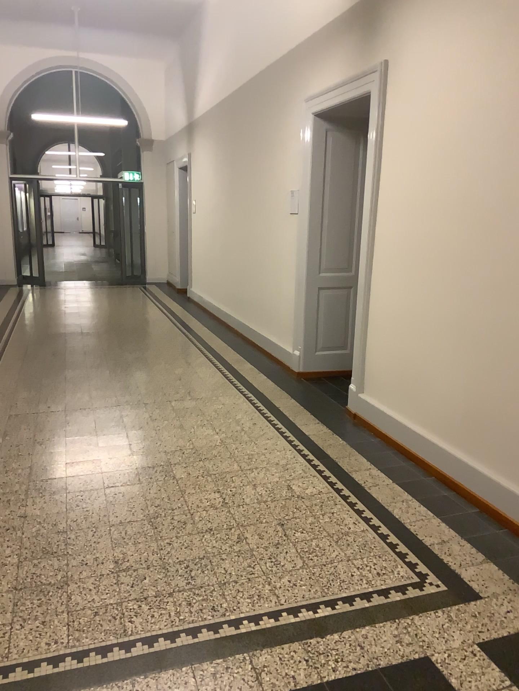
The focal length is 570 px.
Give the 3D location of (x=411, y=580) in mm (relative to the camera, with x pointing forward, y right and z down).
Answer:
(2426, 644, 1026)

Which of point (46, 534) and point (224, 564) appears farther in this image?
point (46, 534)

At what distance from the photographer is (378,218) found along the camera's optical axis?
391 centimetres

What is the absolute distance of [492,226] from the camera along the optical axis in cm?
292

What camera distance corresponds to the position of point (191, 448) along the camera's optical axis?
3.75 meters

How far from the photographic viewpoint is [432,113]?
3.34 m

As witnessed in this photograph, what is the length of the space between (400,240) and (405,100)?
2.85 feet

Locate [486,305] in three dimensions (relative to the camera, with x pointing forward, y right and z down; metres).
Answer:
(2.99, 1.19, -0.17)

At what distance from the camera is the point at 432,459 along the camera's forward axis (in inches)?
138

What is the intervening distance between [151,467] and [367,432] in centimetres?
158

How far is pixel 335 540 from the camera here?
273 cm

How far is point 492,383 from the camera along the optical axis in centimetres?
299

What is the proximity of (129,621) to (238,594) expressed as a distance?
435 mm

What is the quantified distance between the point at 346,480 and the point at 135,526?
1.24 metres

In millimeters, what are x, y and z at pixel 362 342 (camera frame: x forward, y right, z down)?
(4250, 768, 36)

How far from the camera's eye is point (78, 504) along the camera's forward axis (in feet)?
9.84

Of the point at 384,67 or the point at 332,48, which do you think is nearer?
the point at 384,67

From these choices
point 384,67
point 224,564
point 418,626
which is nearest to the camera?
point 418,626

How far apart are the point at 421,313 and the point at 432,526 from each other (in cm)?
130

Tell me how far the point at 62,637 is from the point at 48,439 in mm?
1945

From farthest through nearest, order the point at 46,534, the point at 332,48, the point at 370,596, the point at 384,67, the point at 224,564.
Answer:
the point at 332,48 → the point at 384,67 → the point at 46,534 → the point at 224,564 → the point at 370,596

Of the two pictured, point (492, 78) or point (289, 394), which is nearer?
point (492, 78)

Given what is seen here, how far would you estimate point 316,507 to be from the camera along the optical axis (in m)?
3.04
